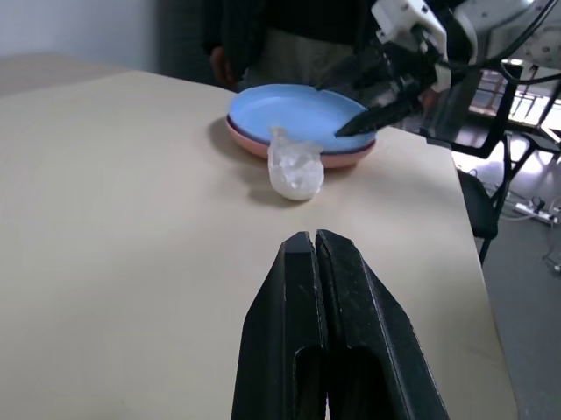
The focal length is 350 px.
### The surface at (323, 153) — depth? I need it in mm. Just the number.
351

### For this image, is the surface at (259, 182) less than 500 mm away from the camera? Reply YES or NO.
YES

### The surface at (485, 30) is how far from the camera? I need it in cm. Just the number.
31.1

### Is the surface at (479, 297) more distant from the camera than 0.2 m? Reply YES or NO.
YES

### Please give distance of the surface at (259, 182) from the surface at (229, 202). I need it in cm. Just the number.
4.7

